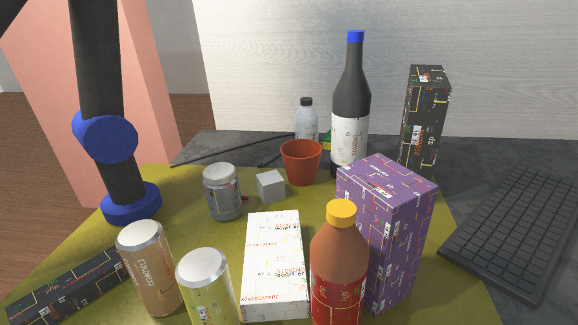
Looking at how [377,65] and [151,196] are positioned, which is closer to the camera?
[151,196]

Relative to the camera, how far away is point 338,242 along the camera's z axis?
0.303m

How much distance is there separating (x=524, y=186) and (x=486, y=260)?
247 mm

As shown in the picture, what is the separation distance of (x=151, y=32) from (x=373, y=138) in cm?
115.1

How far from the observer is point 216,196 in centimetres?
53.4

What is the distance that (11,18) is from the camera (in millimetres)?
363

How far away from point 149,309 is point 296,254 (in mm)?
208

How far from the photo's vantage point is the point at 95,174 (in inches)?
66.94

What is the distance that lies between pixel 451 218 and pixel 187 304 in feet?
1.527

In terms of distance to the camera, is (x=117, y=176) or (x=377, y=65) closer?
(x=117, y=176)

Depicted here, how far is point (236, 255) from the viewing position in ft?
1.639

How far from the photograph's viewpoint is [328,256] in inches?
12.12

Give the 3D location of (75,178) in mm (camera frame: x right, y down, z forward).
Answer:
(-1228, 95, 1745)

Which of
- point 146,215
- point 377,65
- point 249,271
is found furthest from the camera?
point 377,65

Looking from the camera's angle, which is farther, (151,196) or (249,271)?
(151,196)

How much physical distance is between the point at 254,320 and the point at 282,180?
268mm

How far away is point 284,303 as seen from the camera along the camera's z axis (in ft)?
1.251

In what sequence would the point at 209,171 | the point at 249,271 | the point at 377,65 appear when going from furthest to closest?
the point at 377,65 → the point at 209,171 → the point at 249,271

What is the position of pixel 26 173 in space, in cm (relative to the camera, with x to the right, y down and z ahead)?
(-195.8, 7.9, 225.5)

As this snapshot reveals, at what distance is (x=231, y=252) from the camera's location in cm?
50.5

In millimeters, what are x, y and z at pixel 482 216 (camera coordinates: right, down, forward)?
(337, 95, 528)

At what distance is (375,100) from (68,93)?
4.683 feet

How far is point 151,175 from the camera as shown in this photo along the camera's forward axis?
722 mm
